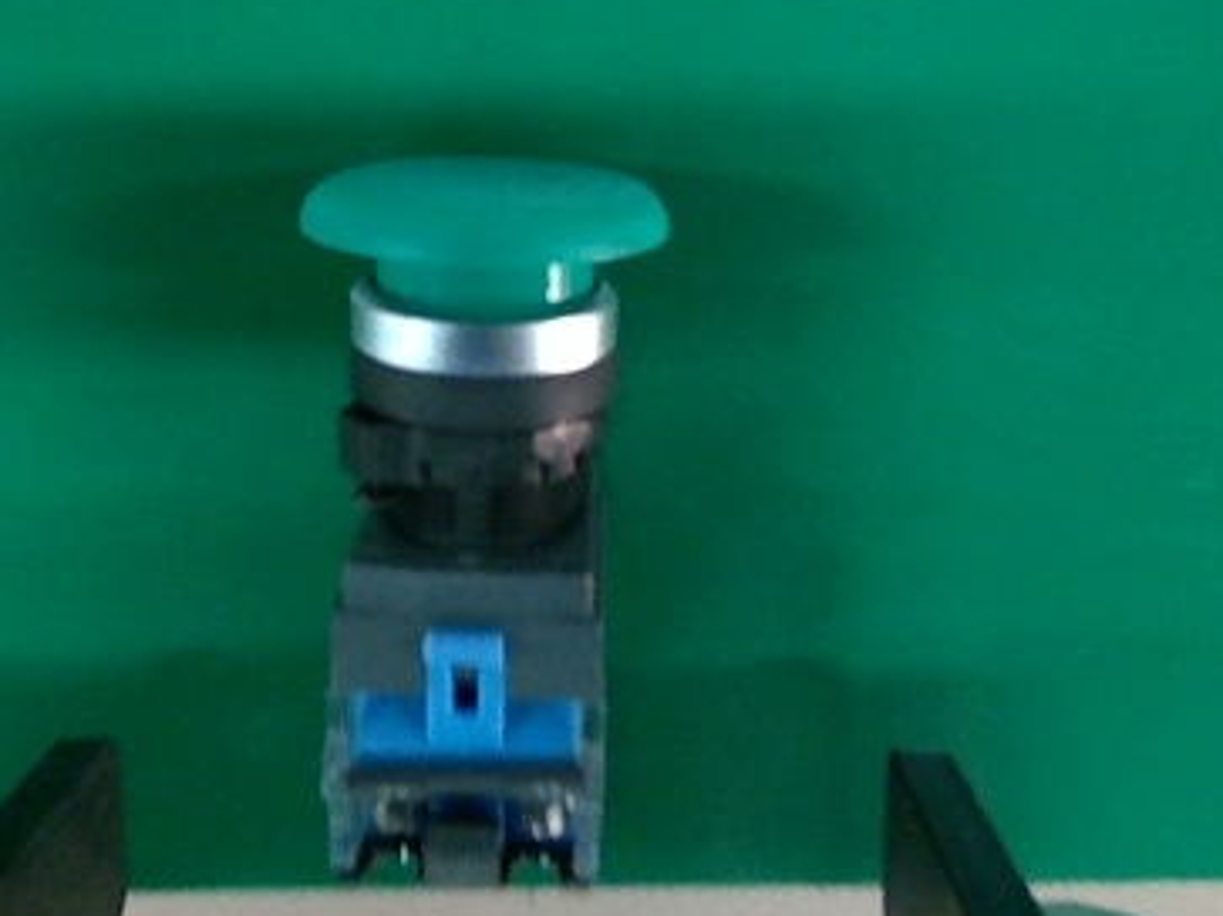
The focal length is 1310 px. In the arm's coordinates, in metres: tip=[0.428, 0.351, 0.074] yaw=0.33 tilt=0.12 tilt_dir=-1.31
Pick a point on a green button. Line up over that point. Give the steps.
Green button: at (476, 237)
Going straight down, the gripper lands at: (515, 783)
Error right in the image ≈ -0.001 m
Error up in the image ≈ 0.073 m
Image right, in the arm's axes = (cos(yaw), sin(yaw)) = (cos(0.33), sin(0.33)) = (0.946, 0.324)
Image up, in the arm's axes = (-sin(yaw), cos(yaw)) = (-0.324, 0.946)
Move = error right × image right + error up × image up = -0.001 × (0.946, 0.324) + 0.073 × (-0.324, 0.946) = (-0.025, 0.069) m
New position = tip + move = (0.428, 0.351) + (-0.025, 0.069) = (0.403, 0.420) m
Distance to move = √((-0.025)² + 0.069²) = 0.073 m
Already lined up (within 0.02 m)? 0.073 ≥ 0.02, so no
